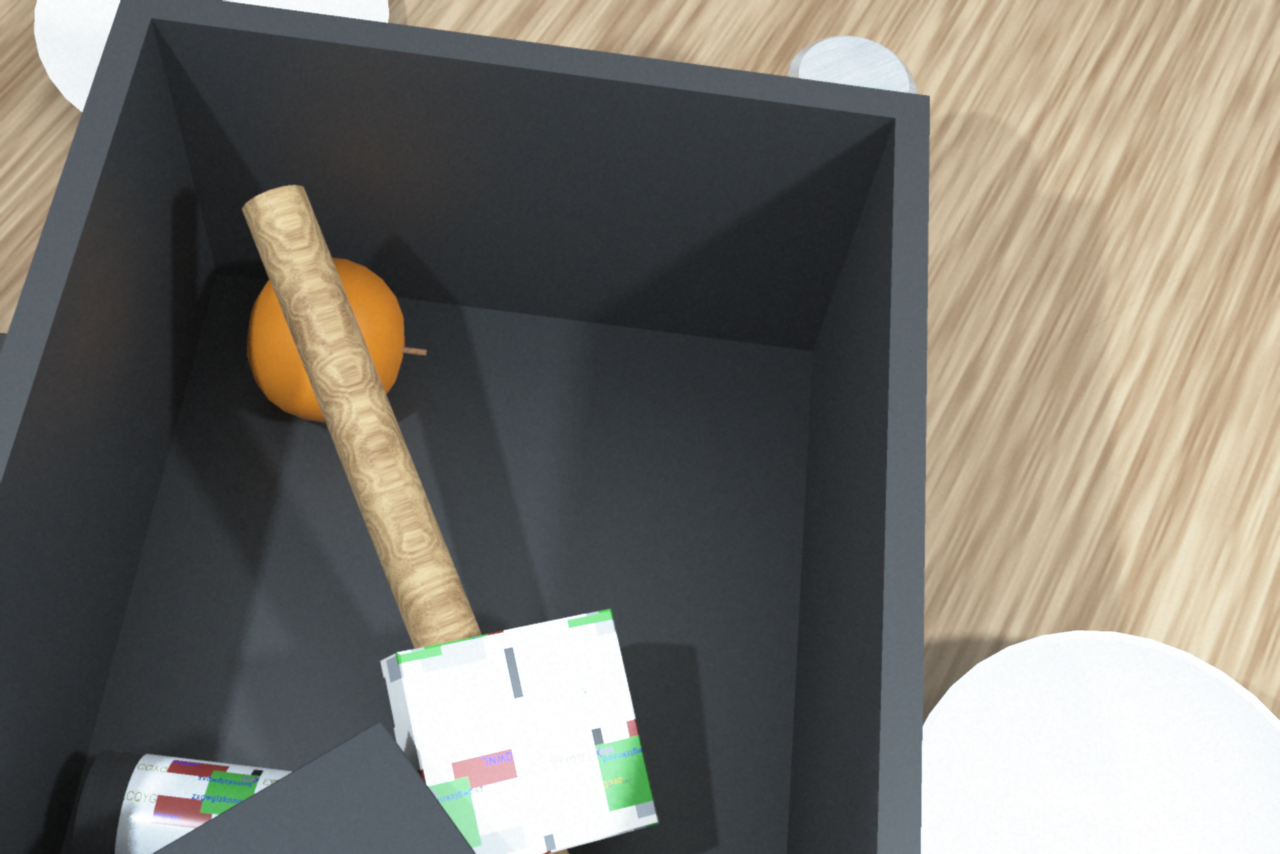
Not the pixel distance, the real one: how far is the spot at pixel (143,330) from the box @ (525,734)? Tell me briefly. Just about 219 mm.
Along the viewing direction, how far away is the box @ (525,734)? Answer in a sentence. It's 565 mm away.
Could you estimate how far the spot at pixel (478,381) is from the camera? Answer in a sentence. The spot at pixel (478,381) sits about 714 mm away.
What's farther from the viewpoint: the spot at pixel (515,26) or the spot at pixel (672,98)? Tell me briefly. The spot at pixel (515,26).
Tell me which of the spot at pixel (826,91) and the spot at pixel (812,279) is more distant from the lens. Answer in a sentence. It would be the spot at pixel (812,279).
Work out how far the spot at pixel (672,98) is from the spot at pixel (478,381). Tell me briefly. Somewhere around 179 mm.
